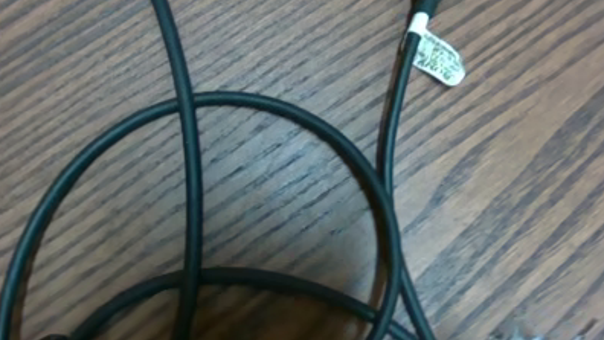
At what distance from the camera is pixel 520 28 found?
141 mm

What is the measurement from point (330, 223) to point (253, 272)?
0.076ft

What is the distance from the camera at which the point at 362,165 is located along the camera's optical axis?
129mm

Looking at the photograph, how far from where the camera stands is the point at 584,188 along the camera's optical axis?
0.134m

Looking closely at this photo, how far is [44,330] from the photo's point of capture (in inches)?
4.75

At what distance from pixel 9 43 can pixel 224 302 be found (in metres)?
0.090

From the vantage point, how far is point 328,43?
0.137 metres

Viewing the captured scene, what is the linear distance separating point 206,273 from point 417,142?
65 mm

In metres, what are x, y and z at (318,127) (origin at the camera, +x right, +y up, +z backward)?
(0.004, 0.011, -0.130)

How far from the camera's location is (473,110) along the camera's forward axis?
0.136 m

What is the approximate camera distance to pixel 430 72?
136 mm

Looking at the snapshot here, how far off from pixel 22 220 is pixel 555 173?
0.141 m

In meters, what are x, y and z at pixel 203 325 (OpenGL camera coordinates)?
(-0.025, -0.039, -0.122)

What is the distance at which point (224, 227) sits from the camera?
12.7 centimetres

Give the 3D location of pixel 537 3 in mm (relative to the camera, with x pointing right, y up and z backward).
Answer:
(67, 47, -143)

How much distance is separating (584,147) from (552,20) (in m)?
0.037

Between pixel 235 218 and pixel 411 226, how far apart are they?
0.046 metres

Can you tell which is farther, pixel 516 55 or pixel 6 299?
pixel 516 55

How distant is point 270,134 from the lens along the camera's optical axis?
13.2cm
